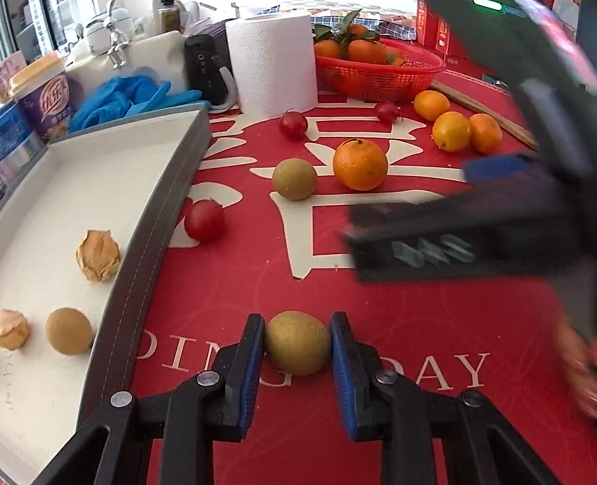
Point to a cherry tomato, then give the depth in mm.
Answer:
(204,220), 155 mm

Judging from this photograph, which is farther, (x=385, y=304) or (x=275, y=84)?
(x=275, y=84)

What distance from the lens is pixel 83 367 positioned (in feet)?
0.368

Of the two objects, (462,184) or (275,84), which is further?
(275,84)

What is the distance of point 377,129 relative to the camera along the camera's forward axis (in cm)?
24.2

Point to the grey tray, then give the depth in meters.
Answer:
(151, 230), 0.143 meters

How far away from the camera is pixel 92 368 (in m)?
0.083

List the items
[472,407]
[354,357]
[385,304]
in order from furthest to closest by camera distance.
[385,304] → [354,357] → [472,407]

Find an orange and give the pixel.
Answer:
(360, 164)

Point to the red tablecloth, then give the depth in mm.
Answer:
(293, 471), 88 mm

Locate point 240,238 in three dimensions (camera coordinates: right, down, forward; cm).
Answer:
(-3.3, -0.3, 16.6)

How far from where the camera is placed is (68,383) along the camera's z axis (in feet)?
0.344

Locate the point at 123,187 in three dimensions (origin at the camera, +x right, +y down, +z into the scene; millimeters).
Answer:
(-143, -46, 205)

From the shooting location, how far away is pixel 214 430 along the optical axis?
6.2 centimetres

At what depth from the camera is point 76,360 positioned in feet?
0.374

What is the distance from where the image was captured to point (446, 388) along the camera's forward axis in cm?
10.5

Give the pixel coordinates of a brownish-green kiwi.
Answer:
[298, 342]

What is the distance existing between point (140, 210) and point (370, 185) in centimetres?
15.8

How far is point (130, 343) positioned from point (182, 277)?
0.158 ft

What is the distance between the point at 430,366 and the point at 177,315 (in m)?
0.124

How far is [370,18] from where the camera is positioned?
1.161m

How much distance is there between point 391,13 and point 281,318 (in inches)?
69.71
